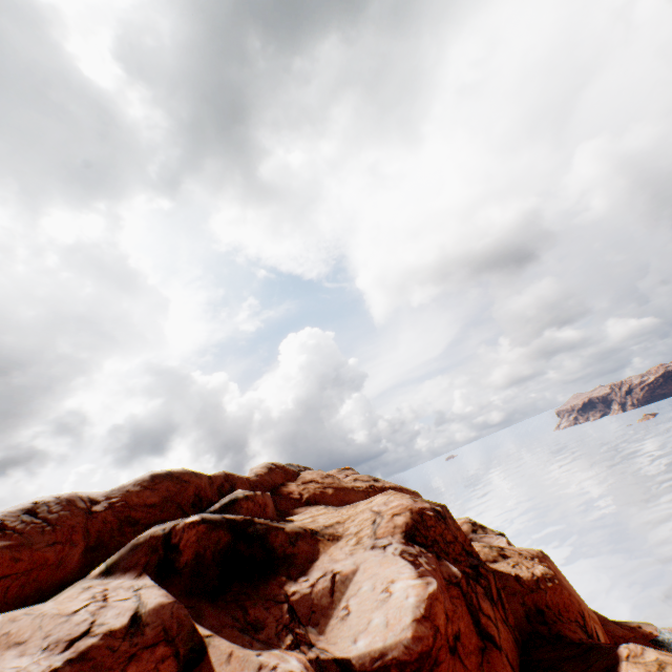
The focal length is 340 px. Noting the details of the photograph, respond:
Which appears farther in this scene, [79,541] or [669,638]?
[669,638]

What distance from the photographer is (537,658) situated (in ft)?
55.5

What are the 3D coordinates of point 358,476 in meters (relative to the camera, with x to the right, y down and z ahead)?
(2.77, 17.17, 41.16)

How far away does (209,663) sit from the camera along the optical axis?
39.2ft

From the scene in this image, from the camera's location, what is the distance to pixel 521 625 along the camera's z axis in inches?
800

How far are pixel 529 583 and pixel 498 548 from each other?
228 inches

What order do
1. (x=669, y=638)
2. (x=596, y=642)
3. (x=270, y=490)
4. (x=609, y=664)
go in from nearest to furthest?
(x=609, y=664) < (x=596, y=642) < (x=270, y=490) < (x=669, y=638)

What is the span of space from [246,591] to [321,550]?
16.5 feet

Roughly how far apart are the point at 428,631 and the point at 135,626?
10.8m

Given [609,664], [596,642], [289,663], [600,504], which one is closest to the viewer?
[289,663]

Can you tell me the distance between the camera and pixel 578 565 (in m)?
55.8

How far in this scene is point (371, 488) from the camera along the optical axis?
118 ft

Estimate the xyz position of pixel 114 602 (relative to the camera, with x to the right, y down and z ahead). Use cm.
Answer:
(-886, 1067, 1347)

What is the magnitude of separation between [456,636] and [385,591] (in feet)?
10.5

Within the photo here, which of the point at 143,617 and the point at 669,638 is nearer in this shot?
the point at 143,617

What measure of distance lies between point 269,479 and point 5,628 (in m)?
21.2

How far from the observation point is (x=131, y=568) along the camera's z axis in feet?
54.1

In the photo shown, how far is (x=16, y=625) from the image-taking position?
40.3 ft

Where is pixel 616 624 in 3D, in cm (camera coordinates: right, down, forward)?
(2994, 3072, 3581)

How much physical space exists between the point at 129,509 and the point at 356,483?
22.4 meters

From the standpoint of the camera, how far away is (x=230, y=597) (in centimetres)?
1584

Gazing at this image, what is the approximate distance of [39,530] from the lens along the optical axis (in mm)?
18297

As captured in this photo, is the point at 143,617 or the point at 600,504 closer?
the point at 143,617
